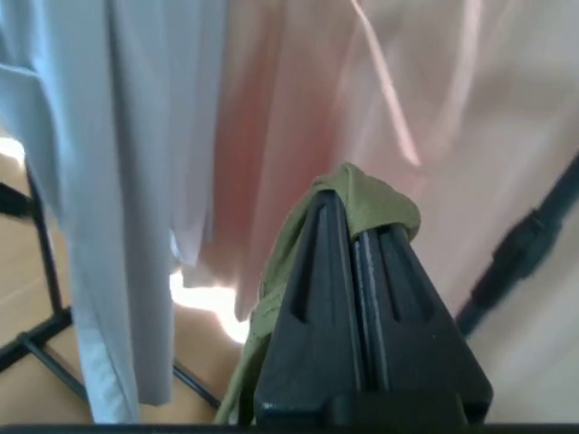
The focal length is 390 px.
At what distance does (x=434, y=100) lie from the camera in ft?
1.585

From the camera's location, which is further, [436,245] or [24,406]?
[24,406]

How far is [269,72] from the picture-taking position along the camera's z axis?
59.0 centimetres

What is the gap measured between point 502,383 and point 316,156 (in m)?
0.508

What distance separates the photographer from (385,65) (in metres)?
0.494

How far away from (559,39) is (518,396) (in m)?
0.572

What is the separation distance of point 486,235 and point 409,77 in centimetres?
24.4

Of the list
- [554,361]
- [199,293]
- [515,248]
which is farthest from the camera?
[199,293]

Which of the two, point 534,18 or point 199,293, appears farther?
point 199,293

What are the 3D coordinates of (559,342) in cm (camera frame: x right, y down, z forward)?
(40.9, 19.2, 55.4)

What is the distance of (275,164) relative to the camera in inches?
26.28

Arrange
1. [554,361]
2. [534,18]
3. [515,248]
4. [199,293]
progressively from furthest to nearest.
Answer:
[199,293], [554,361], [534,18], [515,248]

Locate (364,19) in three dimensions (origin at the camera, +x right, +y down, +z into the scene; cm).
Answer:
(9.6, -24.8, 48.0)

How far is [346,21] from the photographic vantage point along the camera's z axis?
1.614ft

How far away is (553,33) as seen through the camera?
1.268ft

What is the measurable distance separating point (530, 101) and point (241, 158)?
46.1 cm

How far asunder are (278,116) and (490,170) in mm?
323

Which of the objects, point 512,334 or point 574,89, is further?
point 512,334

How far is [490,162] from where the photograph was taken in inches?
19.04

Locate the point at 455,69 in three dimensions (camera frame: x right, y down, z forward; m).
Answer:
(0.201, -0.179, 0.453)

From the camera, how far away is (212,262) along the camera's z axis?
929mm

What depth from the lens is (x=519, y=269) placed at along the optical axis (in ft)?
0.919

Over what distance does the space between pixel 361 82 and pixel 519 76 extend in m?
0.194
